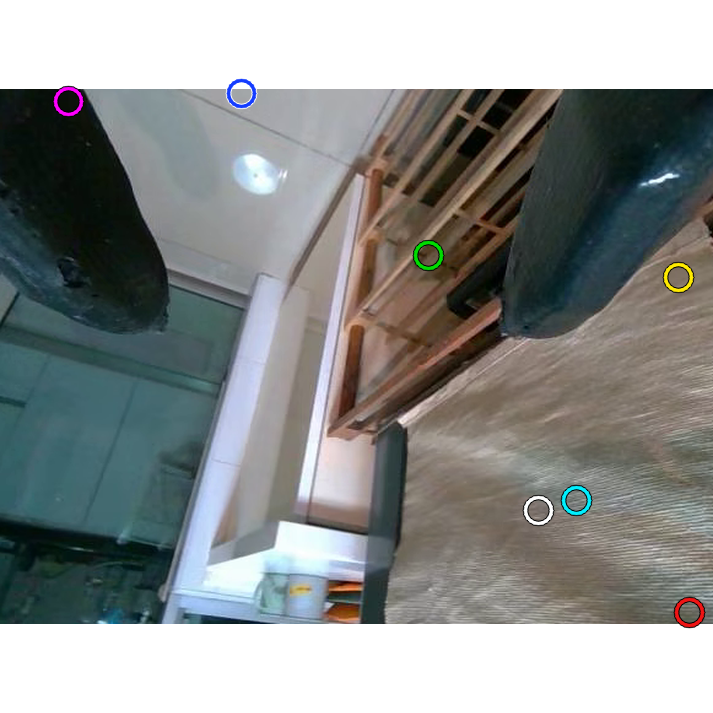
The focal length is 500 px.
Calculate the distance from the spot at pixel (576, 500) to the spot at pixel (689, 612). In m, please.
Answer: 0.077
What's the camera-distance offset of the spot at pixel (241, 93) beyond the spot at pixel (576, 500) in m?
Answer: 0.627
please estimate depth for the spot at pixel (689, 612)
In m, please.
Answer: 0.208
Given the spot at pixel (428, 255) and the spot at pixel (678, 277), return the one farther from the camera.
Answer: spot at pixel (428, 255)
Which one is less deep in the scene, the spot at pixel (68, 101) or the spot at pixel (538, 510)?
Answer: spot at pixel (68, 101)
